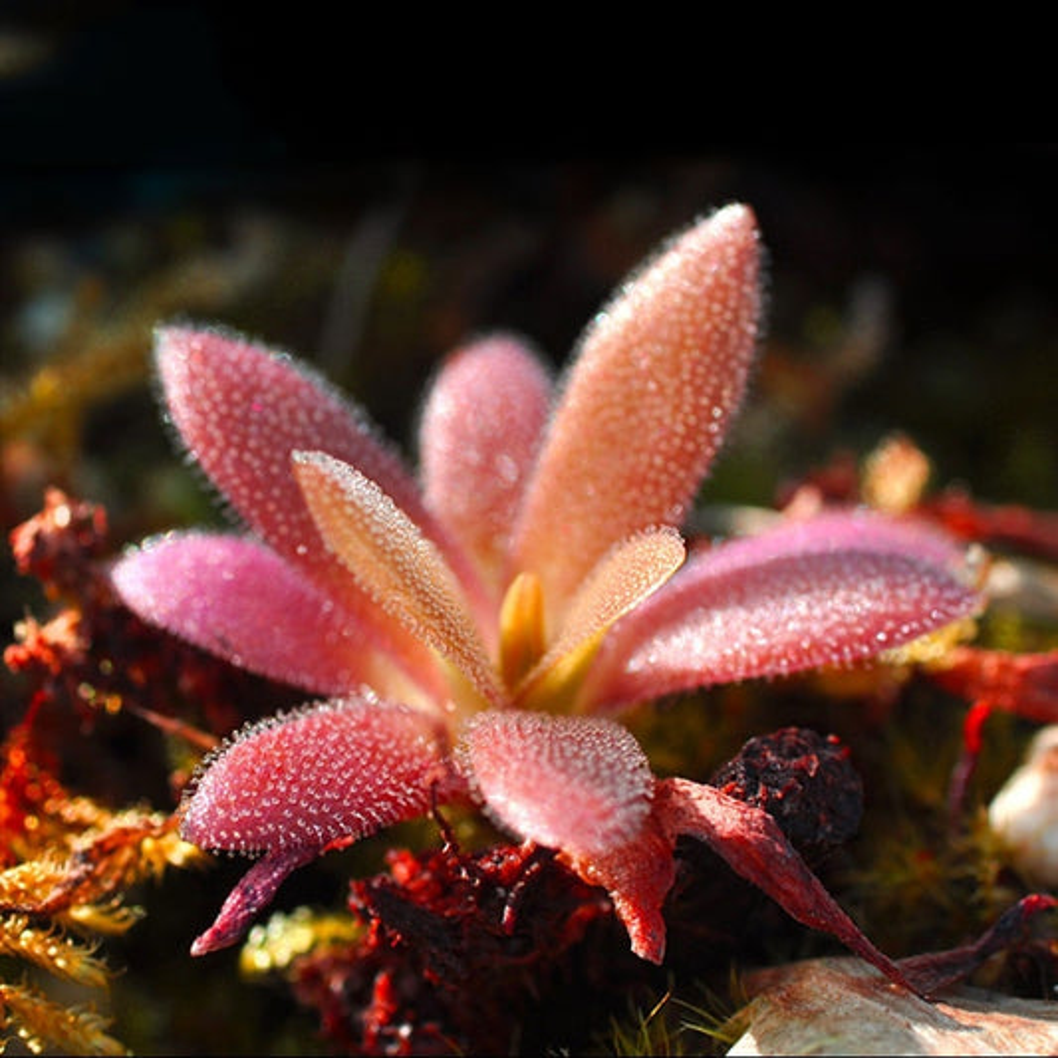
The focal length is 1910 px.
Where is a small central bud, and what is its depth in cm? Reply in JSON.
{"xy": [521, 628], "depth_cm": 6.9}
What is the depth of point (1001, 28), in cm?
9.4
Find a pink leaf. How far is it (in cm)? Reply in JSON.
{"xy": [644, 401], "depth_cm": 7.2}
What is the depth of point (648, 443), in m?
0.072
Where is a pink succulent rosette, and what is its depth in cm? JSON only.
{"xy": [513, 592], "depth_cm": 6.9}
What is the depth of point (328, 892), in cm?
7.7
